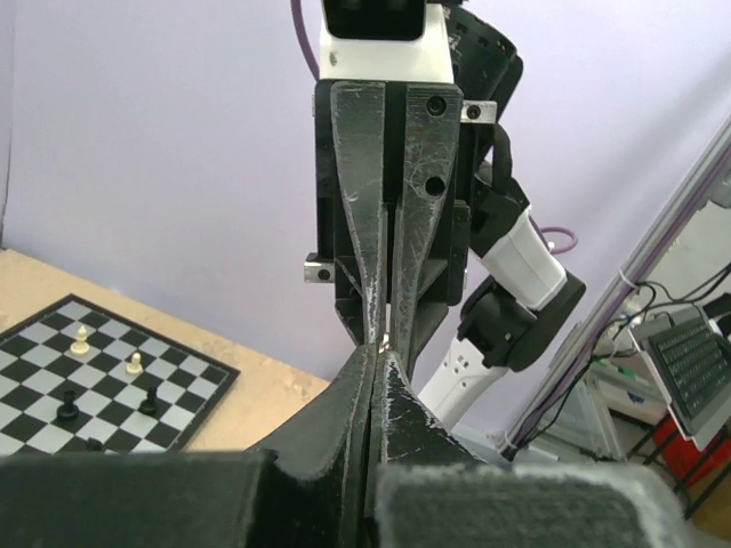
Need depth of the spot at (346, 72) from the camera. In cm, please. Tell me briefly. The spot at (346, 72) is at a depth of 21.5 cm.
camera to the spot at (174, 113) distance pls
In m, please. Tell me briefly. Looking through the camera, the spot at (174, 113) is about 0.814 m away.
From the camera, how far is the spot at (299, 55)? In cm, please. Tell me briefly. Along the camera's viewing axis, the spot at (299, 55) is 74.3 cm out.
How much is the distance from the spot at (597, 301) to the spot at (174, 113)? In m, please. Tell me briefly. The Euclidean distance from the spot at (597, 301) to the spot at (174, 113) measures 0.757 m.
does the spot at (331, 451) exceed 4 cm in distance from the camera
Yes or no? Yes.
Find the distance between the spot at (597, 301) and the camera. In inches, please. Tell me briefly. The camera is separated from the spot at (597, 301) by 30.9 in.
